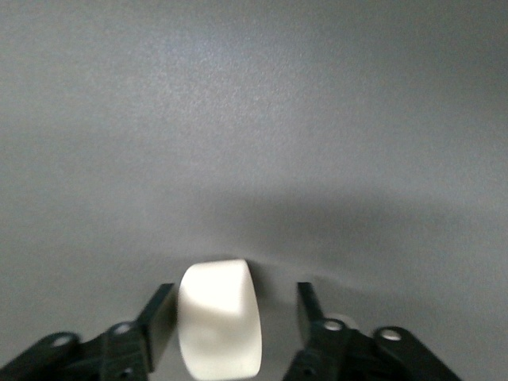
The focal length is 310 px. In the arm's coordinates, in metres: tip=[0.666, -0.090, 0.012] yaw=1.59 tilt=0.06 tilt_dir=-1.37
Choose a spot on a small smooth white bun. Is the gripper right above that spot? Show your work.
Small smooth white bun: pixel (221, 328)
Spot straight below the gripper: (237, 310)
Gap right in the picture: about -0.005 m
Gap up in the picture: about 0.001 m
Picture right, in the arm's axes = (cos(yaw), sin(yaw)) = (cos(1.59), sin(1.59)) = (-0.019, 1.000)
Picture up, in the arm's axes = (-sin(yaw), cos(yaw)) = (-1.000, -0.019)
Move = gap right * picture right + gap up * picture up = -0.005 * (-0.019, 1.000) + 0.001 * (-1.000, -0.019) = (-0.001, -0.005) m
New position = tip + move = (0.666, -0.090) + (-0.001, -0.005) = (0.665, -0.095) m
Distance to move = sqrt((-0.001)^2 + (-0.005)^2) = 0.005 m
Lined up (within 0.02 m)? 0.005 < 0.02, so yes
